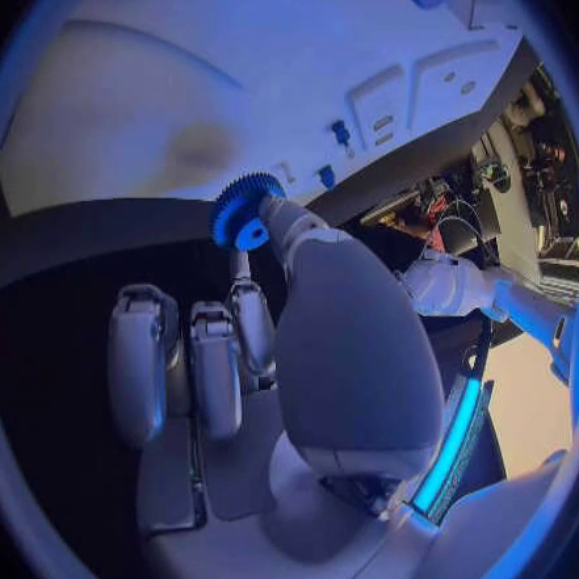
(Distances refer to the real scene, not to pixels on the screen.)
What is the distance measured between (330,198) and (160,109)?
0.34 meters

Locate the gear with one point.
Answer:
(244, 210)

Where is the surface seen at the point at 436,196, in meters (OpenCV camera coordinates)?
(0.979, -0.487, 0.877)

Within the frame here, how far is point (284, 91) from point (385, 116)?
0.11 meters

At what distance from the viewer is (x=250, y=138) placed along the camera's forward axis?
0.404ft

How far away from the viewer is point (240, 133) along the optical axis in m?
0.11

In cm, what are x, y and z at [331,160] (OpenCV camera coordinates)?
(5.6, -13.6, 20.8)

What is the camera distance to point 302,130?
0.14 m

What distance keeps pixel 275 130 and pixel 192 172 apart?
77mm

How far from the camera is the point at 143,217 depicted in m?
0.14

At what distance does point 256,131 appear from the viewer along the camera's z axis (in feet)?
0.39

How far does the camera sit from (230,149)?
12.4 cm

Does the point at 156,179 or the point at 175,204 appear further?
the point at 175,204

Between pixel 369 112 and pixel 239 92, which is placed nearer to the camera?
pixel 239 92

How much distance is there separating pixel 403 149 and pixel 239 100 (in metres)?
0.28

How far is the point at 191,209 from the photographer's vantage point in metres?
0.18

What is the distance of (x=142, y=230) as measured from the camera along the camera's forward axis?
159 mm

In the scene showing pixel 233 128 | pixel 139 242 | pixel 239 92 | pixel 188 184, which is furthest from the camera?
pixel 139 242
